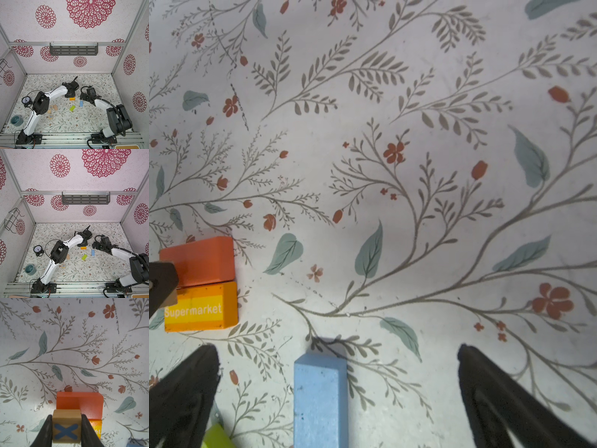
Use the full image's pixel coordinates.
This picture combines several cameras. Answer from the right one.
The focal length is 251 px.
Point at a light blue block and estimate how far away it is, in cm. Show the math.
Position in the image: (320, 400)
Opposite edges: (293, 400), (348, 400)
Size in pixels = 348 - 293 = 55 px
Actual size ≈ 3.1 cm
Distance = focal length × actual size / size in pixels = 251 × 3.1 / 55 = 14.1 cm
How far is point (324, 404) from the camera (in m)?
0.139
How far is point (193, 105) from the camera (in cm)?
22.3
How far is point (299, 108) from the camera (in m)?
0.183
